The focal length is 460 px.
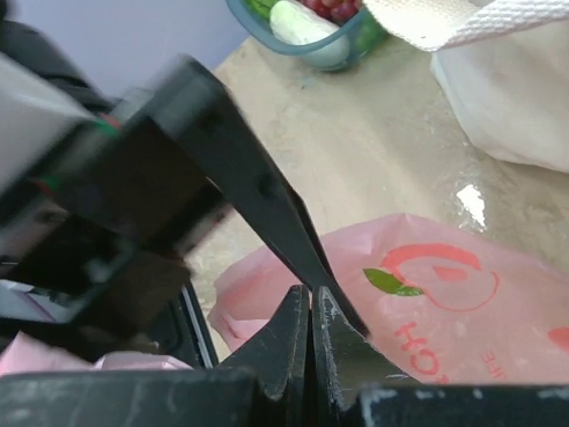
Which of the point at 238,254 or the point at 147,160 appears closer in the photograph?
the point at 147,160

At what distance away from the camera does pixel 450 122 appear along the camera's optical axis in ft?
1.460

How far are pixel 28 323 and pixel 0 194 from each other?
0.044 meters

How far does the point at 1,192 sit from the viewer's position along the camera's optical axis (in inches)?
5.16

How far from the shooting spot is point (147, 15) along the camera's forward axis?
2.087ft

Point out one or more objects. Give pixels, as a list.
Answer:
- pink bag (492, 302)

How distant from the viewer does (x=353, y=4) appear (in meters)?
0.534

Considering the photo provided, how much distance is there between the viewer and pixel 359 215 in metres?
0.461

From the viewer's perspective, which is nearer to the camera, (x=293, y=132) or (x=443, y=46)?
(x=443, y=46)

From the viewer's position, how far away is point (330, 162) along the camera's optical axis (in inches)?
20.03

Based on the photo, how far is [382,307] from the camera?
26.0 centimetres

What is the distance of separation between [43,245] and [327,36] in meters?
0.391

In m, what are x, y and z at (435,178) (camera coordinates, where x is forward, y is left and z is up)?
(0.431, -0.145, 0.033)

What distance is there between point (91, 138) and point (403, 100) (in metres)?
0.406

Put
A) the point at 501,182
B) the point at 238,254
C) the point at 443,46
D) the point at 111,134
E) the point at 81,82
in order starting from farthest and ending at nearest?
1. the point at 238,254
2. the point at 501,182
3. the point at 81,82
4. the point at 443,46
5. the point at 111,134

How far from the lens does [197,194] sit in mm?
172

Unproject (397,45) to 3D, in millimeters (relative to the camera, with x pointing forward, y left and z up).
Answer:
(517, -128, 190)
